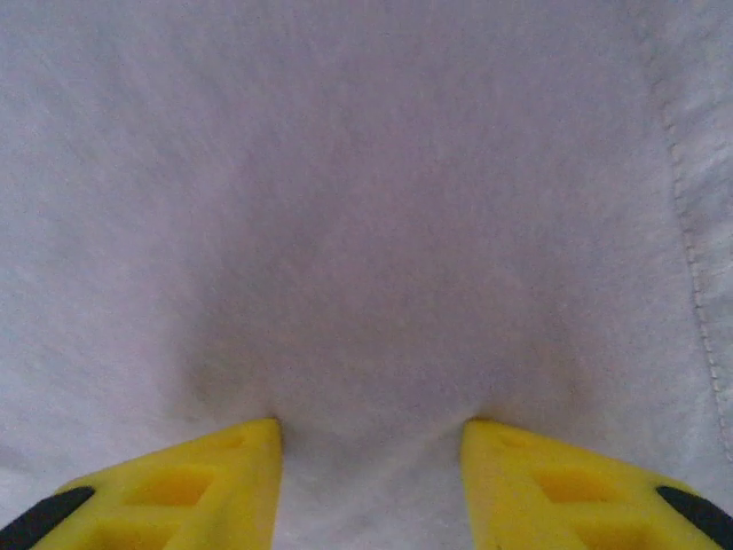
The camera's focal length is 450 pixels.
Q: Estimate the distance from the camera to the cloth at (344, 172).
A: 71 mm
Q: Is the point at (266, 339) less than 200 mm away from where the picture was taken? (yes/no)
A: yes
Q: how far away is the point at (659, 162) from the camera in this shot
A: 68 mm
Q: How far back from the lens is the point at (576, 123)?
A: 66 mm
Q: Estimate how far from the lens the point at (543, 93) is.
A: 65 mm
